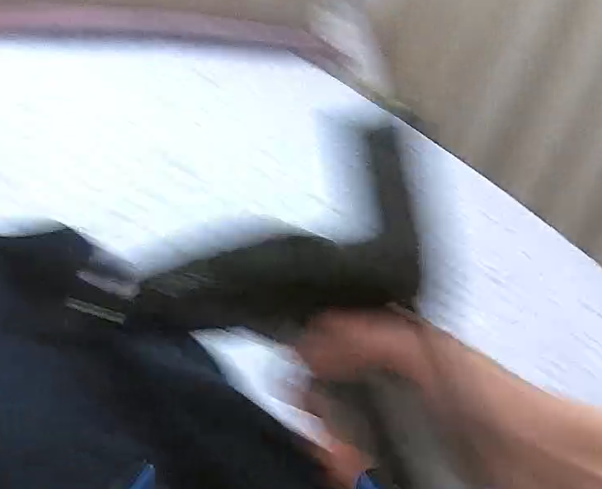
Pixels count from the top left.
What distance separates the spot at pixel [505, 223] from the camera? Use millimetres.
998 mm from the camera.
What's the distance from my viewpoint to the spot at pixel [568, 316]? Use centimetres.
Somewhere near 78.9 cm.
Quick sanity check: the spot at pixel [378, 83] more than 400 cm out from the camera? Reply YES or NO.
NO.
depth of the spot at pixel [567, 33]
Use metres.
1.526 m, roughly.
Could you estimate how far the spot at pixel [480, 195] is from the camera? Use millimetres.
Estimated at 1080 mm.
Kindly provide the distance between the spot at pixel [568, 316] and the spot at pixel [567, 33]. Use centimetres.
Best guess: 107.2 cm.
